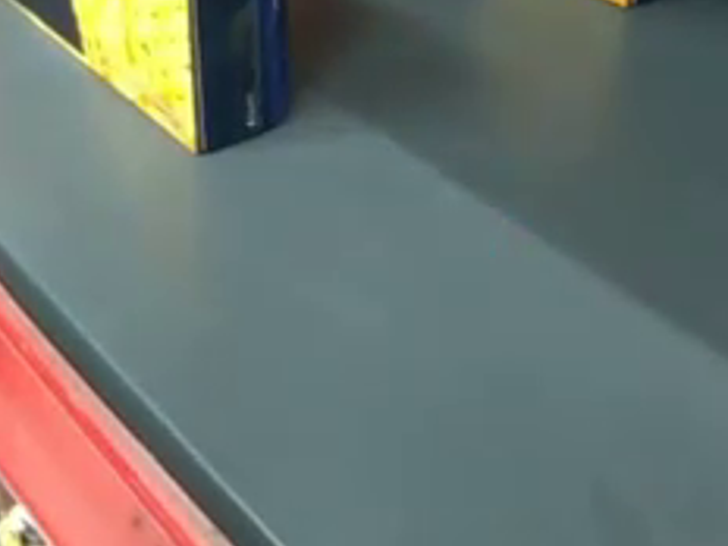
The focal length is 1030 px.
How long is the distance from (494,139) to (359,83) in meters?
0.055

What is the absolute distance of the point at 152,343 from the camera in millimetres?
275

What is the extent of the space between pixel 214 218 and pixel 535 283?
9.8 cm

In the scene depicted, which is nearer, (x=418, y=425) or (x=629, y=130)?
(x=418, y=425)

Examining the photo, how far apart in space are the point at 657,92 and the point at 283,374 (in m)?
0.188

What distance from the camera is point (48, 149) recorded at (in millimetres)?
334

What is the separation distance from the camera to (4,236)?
11.90 inches

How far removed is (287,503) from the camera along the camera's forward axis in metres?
0.241

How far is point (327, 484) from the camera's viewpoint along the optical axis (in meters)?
0.246

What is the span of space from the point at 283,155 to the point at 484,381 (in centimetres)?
11.0

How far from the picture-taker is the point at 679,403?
0.272 metres

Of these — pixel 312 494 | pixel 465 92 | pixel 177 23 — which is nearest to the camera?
pixel 312 494

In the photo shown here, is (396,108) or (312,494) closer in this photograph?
(312,494)

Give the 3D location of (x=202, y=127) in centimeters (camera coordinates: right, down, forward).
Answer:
(-5.1, -4.7, 32.8)

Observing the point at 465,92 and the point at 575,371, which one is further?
the point at 465,92

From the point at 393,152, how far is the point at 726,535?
161 mm

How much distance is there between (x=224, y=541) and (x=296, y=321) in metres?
0.075

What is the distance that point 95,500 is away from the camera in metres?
0.255

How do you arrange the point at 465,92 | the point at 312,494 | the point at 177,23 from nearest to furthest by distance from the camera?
the point at 312,494 < the point at 177,23 < the point at 465,92

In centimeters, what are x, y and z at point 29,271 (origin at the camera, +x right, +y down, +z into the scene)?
(-9.6, -0.1, 29.2)

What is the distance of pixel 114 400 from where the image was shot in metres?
0.266

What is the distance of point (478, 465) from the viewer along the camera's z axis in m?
0.253

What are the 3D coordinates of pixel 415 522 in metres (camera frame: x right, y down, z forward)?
(0.012, 0.058, 0.240)
